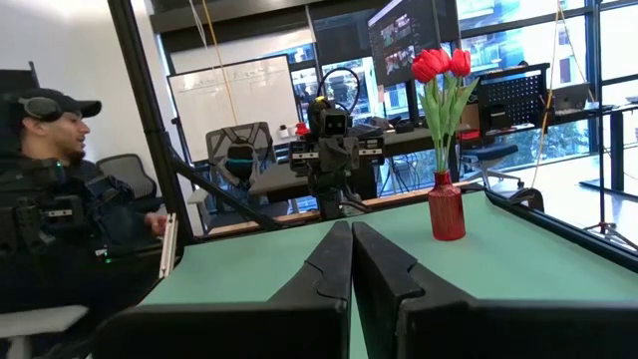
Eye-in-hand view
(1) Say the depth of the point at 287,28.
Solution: 3.482 m
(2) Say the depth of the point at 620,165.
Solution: 2.781 m
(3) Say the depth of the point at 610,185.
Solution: 2.914 m
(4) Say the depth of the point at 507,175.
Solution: 3.537 m
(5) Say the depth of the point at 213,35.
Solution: 3.452 m
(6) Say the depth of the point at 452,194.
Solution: 0.582 m
